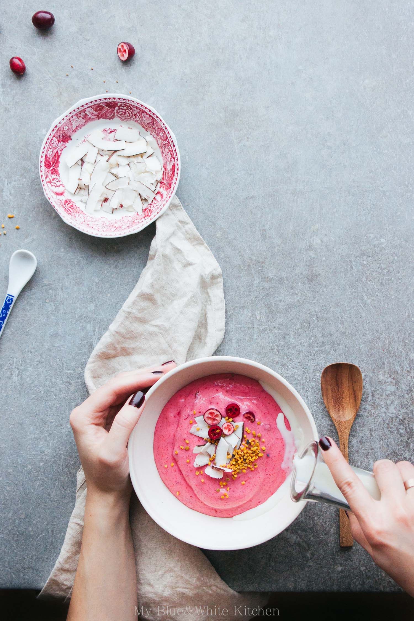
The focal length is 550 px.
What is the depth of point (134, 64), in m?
0.537
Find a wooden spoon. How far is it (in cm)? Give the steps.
Pixel: (342, 415)
Opposite edges: (341, 362), (346, 547)
Size in pixels = sqrt((346 - 341)^2 + (547 - 362)^2) = 185 px
Real size: about 16.9 cm
Depth = focal length * real size / size in pixels = 550 * 16.9 / 185 = 50.2 cm
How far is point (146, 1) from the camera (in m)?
0.539
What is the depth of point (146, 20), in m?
0.538
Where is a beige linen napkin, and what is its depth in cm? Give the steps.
Pixel: (158, 339)
Opposite edges: (152, 619), (174, 200)
Size in pixels = sqrt((174 - 152)^2 + (619 - 200)^2) = 420 px
Real size: about 38.7 cm
Depth = focal length * real size / size in pixels = 550 * 38.7 / 420 = 50.7 cm
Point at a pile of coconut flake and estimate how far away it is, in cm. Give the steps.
Pixel: (113, 171)
Opposite edges: (69, 172), (162, 169)
Size in pixels = sqrt((162 - 69)^2 + (172 - 169)^2) = 93 px
Real size: about 8.9 cm
Depth = focal length * real size / size in pixels = 550 * 8.9 / 93 = 52.6 cm
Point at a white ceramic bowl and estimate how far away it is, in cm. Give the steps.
Pixel: (189, 518)
Opposite edges: (206, 547), (225, 356)
Size in pixels = sqrt((225 - 206)^2 + (547 - 356)^2) = 192 px
Real size: about 15.7 cm
Depth = focal length * real size / size in pixels = 550 * 15.7 / 192 = 45.0 cm
